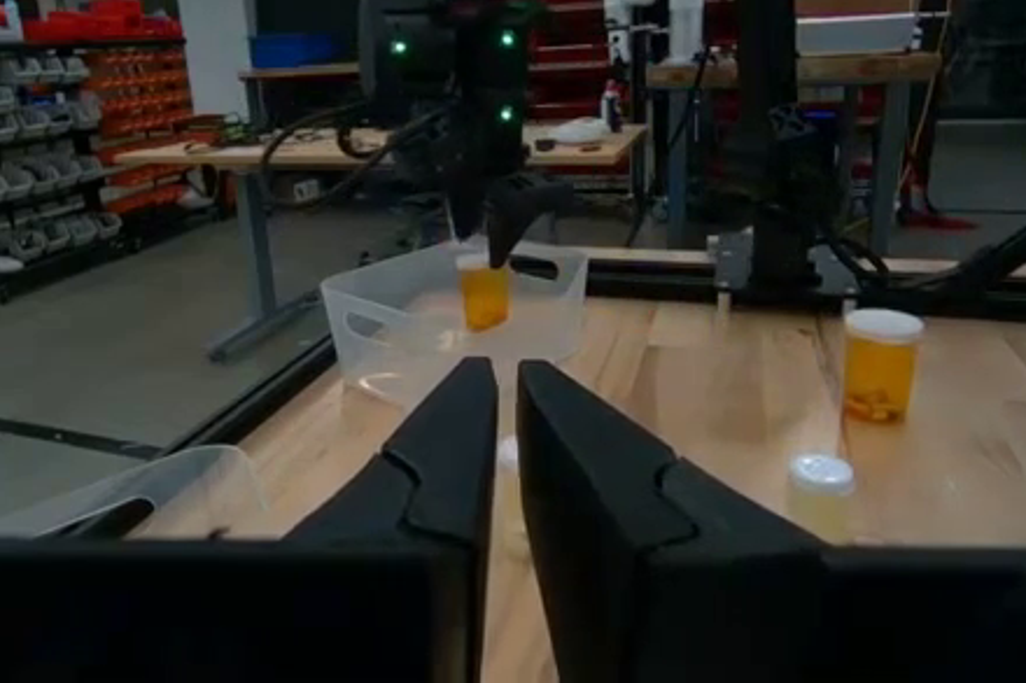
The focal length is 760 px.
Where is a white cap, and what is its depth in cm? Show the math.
Position in the image: (819, 472)
Edge pixels: (789, 475), (852, 475)
Apparent size = 852 - 789 = 63 px
Actual size ~ 2.7 cm
Distance from the camera = focal length * actual size / apparent size = 760 * 2.7 / 63 = 32.6 cm
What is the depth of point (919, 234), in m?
3.355
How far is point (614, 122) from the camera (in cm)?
297.6
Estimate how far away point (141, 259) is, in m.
4.633
